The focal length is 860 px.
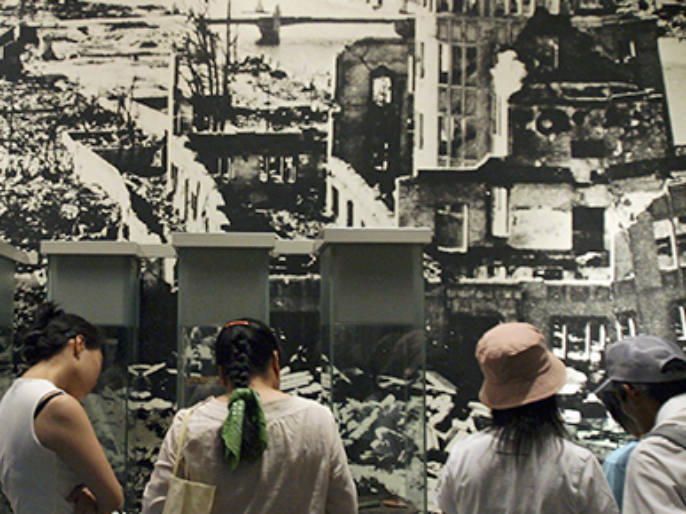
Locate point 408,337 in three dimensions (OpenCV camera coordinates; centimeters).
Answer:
(30, 37, 402)

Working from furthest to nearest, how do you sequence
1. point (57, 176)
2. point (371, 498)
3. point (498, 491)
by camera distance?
point (57, 176), point (371, 498), point (498, 491)

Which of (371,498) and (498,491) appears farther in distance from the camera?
(371,498)

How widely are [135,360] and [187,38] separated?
1.92m

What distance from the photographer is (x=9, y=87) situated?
489 cm

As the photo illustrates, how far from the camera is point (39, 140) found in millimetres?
4864

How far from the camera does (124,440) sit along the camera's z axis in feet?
14.2

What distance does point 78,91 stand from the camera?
4.92m

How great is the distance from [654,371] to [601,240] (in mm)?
2462

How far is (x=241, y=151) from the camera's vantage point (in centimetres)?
494

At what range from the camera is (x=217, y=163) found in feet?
16.1

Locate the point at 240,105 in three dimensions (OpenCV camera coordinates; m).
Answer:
(-0.60, -0.89, 4.98)

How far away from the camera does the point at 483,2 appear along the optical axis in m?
5.20

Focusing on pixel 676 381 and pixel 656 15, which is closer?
pixel 676 381

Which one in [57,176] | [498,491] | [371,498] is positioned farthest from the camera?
[57,176]

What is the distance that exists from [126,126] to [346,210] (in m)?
1.37

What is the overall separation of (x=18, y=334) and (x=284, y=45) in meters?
2.27

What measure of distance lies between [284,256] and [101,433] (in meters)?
1.38

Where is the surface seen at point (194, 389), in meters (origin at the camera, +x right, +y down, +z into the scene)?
(-0.73, 0.65, 4.17)

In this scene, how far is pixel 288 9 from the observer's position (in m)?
5.07

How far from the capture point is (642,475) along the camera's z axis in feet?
8.16

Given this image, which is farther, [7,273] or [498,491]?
[7,273]

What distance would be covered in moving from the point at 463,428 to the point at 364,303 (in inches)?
52.5
